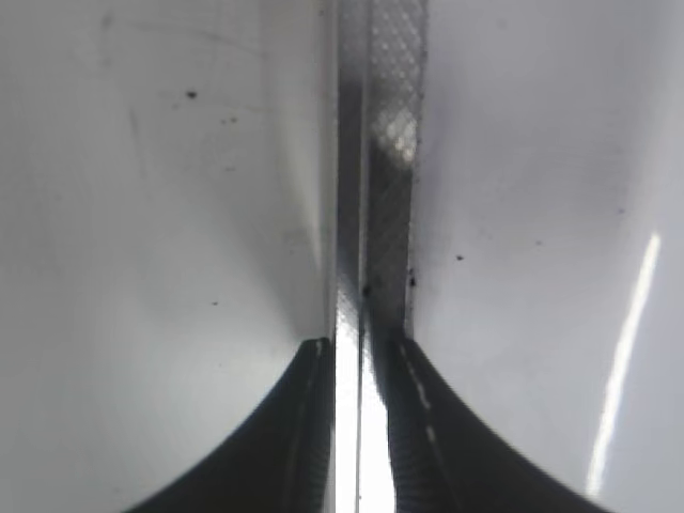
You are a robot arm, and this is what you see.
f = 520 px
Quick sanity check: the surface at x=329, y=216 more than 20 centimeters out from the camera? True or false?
false

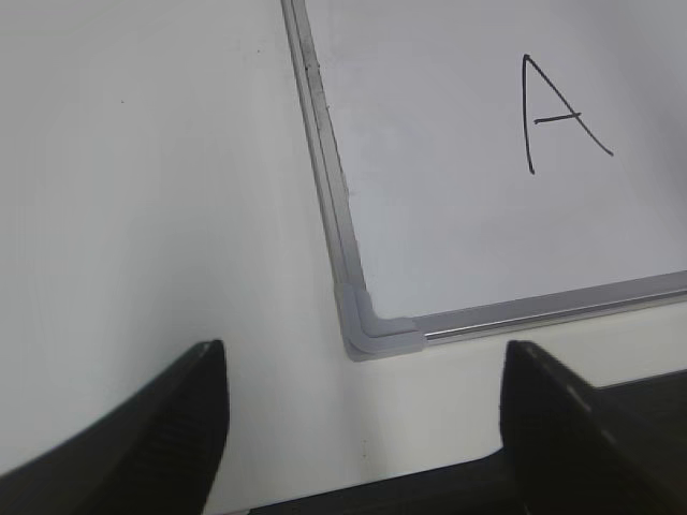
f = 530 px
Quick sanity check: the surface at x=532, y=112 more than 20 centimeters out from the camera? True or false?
true

